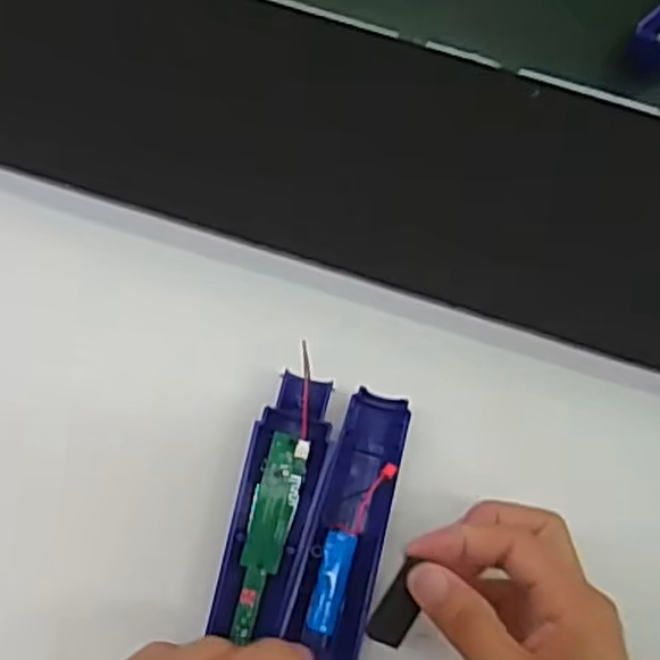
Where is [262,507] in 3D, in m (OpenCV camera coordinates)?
(-0.035, 0.090, 0.374)

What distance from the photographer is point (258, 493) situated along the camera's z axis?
1.232 ft

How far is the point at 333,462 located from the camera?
37.6 cm

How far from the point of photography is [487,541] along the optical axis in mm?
329

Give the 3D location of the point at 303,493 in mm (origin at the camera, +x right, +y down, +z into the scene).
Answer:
(-14, 83, 376)

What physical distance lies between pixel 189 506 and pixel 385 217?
0.24 meters

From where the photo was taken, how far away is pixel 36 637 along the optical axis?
419 millimetres

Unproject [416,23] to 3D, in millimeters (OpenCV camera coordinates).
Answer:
(50, -185, 512)

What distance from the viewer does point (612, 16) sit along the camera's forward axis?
564mm

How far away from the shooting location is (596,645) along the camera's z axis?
0.30 metres

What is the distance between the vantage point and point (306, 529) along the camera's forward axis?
36.9 cm

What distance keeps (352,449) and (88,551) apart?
0.18 meters

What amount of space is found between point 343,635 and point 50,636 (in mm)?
185

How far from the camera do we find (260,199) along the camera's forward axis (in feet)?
1.82

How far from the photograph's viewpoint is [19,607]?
42.2cm
